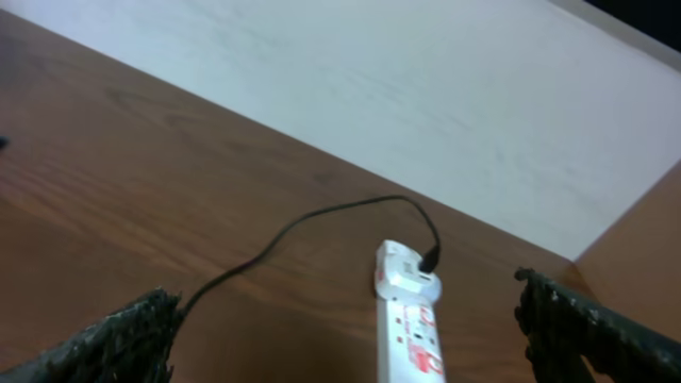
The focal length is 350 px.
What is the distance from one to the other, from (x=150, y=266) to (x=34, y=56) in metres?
0.418

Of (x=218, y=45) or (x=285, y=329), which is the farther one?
(x=218, y=45)

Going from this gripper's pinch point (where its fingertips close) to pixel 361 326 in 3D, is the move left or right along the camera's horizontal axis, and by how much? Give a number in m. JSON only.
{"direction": "right", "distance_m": 0.026}

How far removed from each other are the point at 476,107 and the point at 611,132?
8.98 inches

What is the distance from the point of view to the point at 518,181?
630 millimetres

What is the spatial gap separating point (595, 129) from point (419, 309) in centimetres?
44.7

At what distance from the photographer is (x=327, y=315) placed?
0.361 metres

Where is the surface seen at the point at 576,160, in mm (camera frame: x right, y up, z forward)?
(416, 52, 597)

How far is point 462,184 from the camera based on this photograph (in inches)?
25.40

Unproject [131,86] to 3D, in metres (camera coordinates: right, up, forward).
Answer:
(-0.328, 0.164, 0.545)

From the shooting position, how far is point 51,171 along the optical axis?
36.0 cm

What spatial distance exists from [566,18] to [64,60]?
29.61 inches

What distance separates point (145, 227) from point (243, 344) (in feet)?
0.523

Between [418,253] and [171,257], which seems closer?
[171,257]

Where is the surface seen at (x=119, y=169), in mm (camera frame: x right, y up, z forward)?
(-254, 24, 401)

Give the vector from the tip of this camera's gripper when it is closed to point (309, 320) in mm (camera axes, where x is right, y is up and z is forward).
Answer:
(-28, -97, 252)

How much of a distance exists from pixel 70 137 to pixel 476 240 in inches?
24.30

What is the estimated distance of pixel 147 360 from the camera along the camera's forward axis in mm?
84

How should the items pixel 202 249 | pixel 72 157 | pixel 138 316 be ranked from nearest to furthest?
pixel 138 316 < pixel 202 249 < pixel 72 157

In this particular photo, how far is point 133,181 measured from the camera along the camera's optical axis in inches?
15.57

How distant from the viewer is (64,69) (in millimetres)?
507

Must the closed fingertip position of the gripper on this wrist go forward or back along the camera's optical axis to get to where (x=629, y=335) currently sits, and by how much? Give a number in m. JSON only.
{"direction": "back", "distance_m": 0.032}

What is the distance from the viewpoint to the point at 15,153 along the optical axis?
0.360 metres

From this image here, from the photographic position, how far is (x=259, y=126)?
61.0 centimetres

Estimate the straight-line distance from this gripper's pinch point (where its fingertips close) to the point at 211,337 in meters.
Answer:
0.245

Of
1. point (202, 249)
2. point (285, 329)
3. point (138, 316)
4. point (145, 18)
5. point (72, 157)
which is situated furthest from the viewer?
point (145, 18)

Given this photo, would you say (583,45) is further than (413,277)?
Yes
